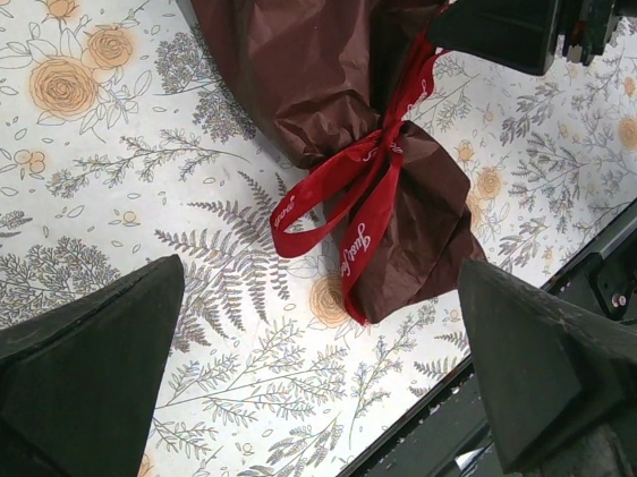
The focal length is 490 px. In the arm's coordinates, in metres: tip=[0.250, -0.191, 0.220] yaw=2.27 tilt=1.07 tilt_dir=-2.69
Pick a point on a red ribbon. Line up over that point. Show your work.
Red ribbon: at (351, 170)
Where the gripper would land: (200, 276)
Gap right in the image ≈ 0.095 m
Gap up in the image ≈ 0.076 m
Image right, in the arm's axes = (cos(yaw), sin(yaw)) = (cos(2.27), sin(2.27)) = (-0.644, 0.765)
Image up, in the arm's axes = (-sin(yaw), cos(yaw)) = (-0.765, -0.644)
Move = gap right * image right + gap up * image up = 0.095 * (-0.644, 0.765) + 0.076 * (-0.765, -0.644) = (-0.119, 0.024) m
Goal = tip + move = (0.250, -0.191) + (-0.119, 0.024) = (0.131, -0.167) m
Length of the move = sqrt((-0.119)^2 + 0.024^2) = 0.121 m
Lined up to begin with (within 0.02 m)? 0.121 >= 0.02, so no
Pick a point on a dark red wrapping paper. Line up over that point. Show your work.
Dark red wrapping paper: at (314, 3)
Where the gripper would land: (200, 276)
Gap right in the image ≈ 0.050 m
Gap up in the image ≈ 0.173 m
Image right, in the arm's axes = (cos(yaw), sin(yaw)) = (cos(2.27), sin(2.27)) = (-0.644, 0.765)
Image up, in the arm's axes = (-sin(yaw), cos(yaw)) = (-0.765, -0.644)
Move = gap right * image right + gap up * image up = 0.050 * (-0.644, 0.765) + 0.173 * (-0.765, -0.644) = (-0.165, -0.073) m
Goal = tip + move = (0.250, -0.191) + (-0.165, -0.073) = (0.085, -0.264) m
Length of the move = sqrt((-0.165)^2 + (-0.073)^2) = 0.180 m
Lined up to begin with (within 0.02 m)? 0.180 >= 0.02, so no
